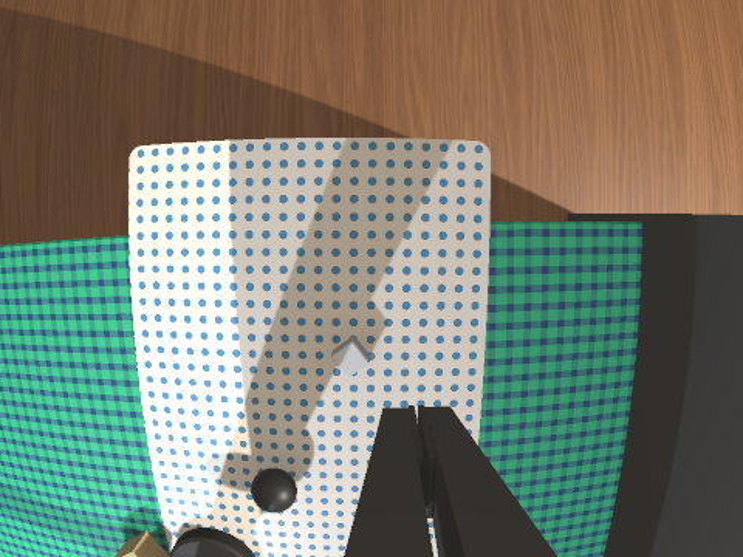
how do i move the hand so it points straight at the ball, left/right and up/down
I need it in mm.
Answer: 95 millimetres left and 165 millimetres down.
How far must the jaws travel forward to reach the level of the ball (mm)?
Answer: Approximately 210 millimetres.
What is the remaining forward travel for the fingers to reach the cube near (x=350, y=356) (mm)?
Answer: Approximately 230 millimetres.
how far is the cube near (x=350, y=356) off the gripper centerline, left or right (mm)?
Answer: 31 millimetres left.
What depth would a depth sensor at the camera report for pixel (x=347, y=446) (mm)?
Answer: Approximately 399 millimetres.
